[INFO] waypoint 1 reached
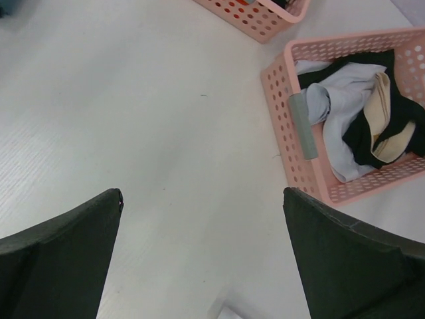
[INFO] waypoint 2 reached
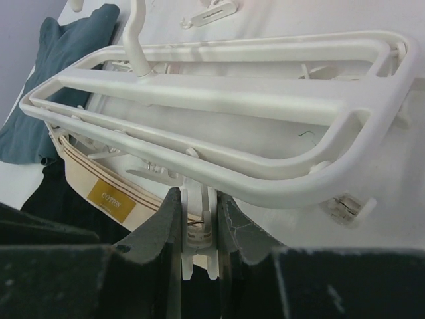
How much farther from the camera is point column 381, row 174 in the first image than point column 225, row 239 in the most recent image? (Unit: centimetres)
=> 36.0 centimeters
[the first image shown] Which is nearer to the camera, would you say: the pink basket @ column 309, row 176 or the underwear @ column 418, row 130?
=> the pink basket
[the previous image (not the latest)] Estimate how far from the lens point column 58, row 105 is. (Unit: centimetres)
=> 32.4 centimeters
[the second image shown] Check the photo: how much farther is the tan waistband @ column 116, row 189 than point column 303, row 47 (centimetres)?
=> 8.2 centimeters
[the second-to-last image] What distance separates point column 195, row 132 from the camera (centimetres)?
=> 38.0 centimeters
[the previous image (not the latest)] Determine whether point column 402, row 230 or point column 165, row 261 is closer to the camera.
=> point column 165, row 261
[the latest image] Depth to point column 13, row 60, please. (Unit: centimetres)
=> 61.1 centimeters
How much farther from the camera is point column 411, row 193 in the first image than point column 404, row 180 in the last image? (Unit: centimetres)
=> 34.8 centimeters
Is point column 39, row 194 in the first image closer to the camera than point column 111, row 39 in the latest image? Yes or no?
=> yes
